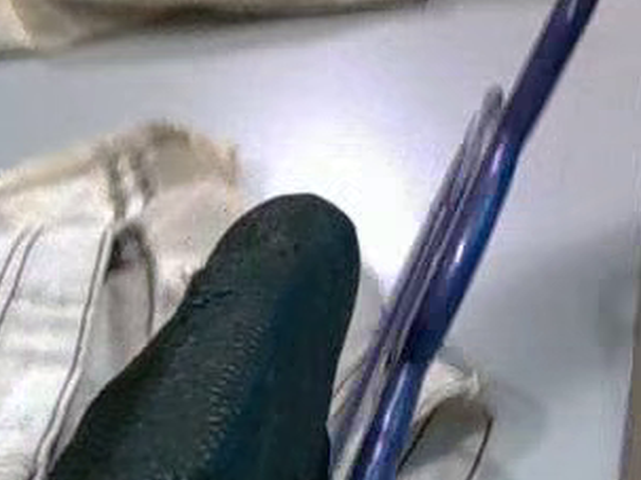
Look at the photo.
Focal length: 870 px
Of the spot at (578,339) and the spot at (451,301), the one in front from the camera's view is the spot at (451,301).
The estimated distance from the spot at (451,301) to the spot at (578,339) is 9.2in.
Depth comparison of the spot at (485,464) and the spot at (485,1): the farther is the spot at (485,1).
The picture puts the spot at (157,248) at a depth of 14.6in.
